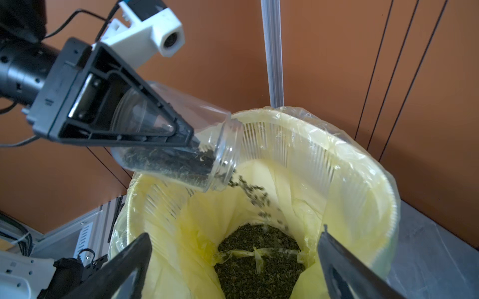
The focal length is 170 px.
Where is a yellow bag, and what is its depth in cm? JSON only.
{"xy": [325, 183], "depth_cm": 23.2}
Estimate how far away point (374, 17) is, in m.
0.342
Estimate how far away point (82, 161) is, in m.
0.543
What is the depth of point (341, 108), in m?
0.498
